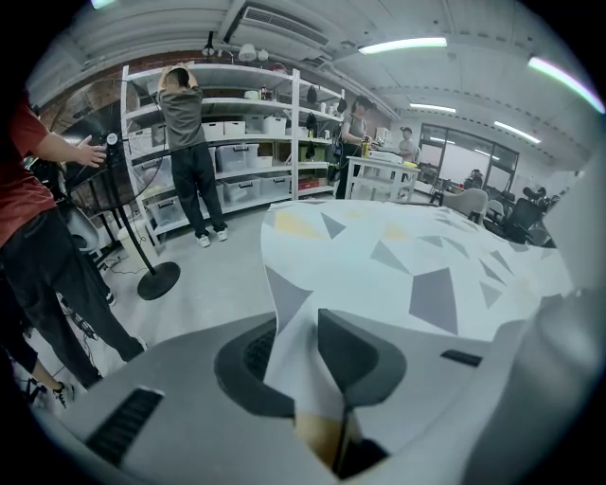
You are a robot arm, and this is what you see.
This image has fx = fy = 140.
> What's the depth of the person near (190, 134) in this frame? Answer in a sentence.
The person near (190, 134) lies at roughly 0.77 meters from the camera.
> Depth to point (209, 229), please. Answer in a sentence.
The range from the camera to point (209, 229) is 1.52 meters.
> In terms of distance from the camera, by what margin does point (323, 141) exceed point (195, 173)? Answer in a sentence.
Measured from the camera, point (323, 141) sits behind point (195, 173) by 1.06 meters.
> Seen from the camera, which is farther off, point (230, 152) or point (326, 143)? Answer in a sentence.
Between point (230, 152) and point (326, 143), the greater distance from the camera belongs to point (326, 143).
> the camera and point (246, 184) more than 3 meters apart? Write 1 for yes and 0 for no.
0
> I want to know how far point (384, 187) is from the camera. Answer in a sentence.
The camera sees point (384, 187) at a depth of 1.17 meters.
